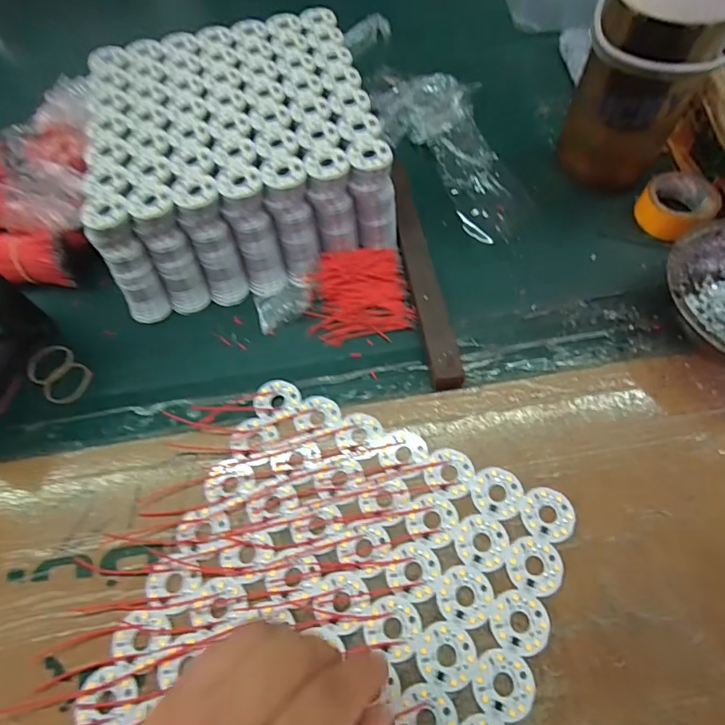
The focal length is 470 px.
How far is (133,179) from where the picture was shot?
0.33 metres

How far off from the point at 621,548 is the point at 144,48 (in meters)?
0.53

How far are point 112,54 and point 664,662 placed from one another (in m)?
0.59

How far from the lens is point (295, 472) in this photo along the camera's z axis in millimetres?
296

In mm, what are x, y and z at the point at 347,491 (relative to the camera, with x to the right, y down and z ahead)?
(-9, 79, 288)

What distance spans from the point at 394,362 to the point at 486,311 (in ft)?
0.27

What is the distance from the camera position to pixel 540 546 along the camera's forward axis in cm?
27.0

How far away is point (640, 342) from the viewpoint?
33.4 cm

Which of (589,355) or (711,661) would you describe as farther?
(589,355)

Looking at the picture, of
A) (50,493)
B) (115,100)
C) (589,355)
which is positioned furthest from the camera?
(115,100)

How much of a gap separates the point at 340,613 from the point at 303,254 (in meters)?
0.24

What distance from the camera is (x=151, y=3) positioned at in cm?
70.0

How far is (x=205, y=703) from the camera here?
0.522ft

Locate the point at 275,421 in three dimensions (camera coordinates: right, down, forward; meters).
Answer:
(-0.058, 0.039, 0.312)

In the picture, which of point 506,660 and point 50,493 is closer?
point 506,660

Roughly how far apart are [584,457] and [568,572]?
70mm

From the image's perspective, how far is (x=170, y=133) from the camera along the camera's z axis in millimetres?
350

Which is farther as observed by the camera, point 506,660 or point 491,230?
point 491,230

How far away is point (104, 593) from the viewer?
267 millimetres

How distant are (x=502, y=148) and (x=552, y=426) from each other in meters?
0.28

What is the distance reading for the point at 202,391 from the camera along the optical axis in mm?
329

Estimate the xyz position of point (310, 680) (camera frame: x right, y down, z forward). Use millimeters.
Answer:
(-19, 119, 174)

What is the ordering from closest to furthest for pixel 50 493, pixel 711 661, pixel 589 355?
pixel 711 661 < pixel 50 493 < pixel 589 355
